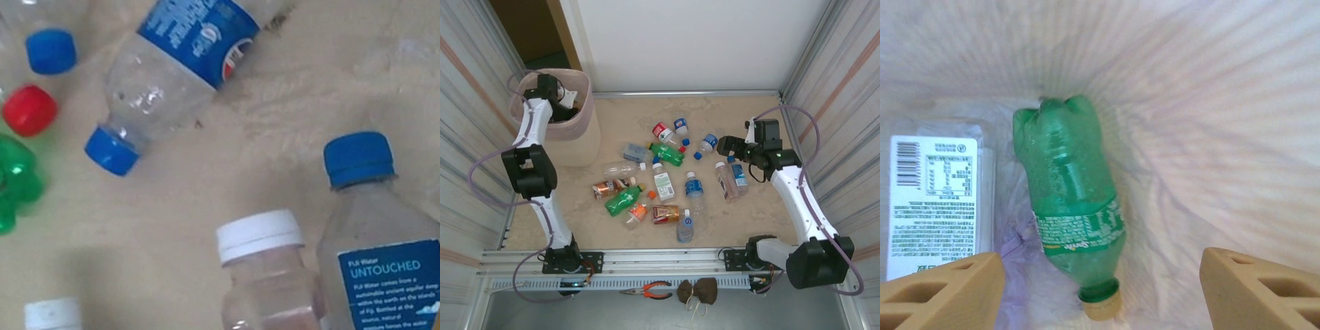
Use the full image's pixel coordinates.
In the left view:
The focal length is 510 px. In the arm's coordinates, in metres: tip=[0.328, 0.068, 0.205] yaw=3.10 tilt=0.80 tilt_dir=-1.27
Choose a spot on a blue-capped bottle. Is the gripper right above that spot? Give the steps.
Blue-capped bottle: at (390, 282)
Where the gripper would land: (281, 296)
Error right in the image ≈ 0.044 m
Error up in the image ≈ 0.005 m
Image right, in the arm's axes = (cos(yaw), sin(yaw)) = (cos(3.10), sin(3.10)) = (-0.999, 0.042)
Image up, in the arm's axes = (-sin(yaw), cos(yaw)) = (-0.042, -0.999)
Move = error right × image right + error up × image up = 0.044 × (-0.999, 0.042) + 0.005 × (-0.042, -0.999) = (-0.044, -0.003) m
Target = tip + move = (0.328, 0.068) + (-0.044, -0.003) = (0.284, 0.065) m
Distance to move = √((-0.044)² + (-0.003)²) = 0.044 m
Lined up (within 0.02 m)? 0.044 ≥ 0.02, so no
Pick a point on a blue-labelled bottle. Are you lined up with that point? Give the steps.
Blue-labelled bottle: at (195, 42)
Where the gripper would land: (281, 296)
Error right in the image ≈ -0.036 m
Error up in the image ≈ 0.124 m
Image right, in the arm's axes = (cos(yaw), sin(yaw)) = (cos(3.10), sin(3.10)) = (-0.999, 0.042)
Image up, in the arm's axes = (-sin(yaw), cos(yaw)) = (-0.042, -0.999)
Move = error right × image right + error up × image up = -0.036 × (-0.999, 0.042) + 0.124 × (-0.042, -0.999) = (0.031, -0.125) m
Target = tip + move = (0.328, 0.068) + (0.031, -0.125) = (0.359, -0.057) m
Distance to move = √(0.031² + (-0.125)²) = 0.129 m
Lined up (within 0.02 m)? 0.129 ≥ 0.02, so no
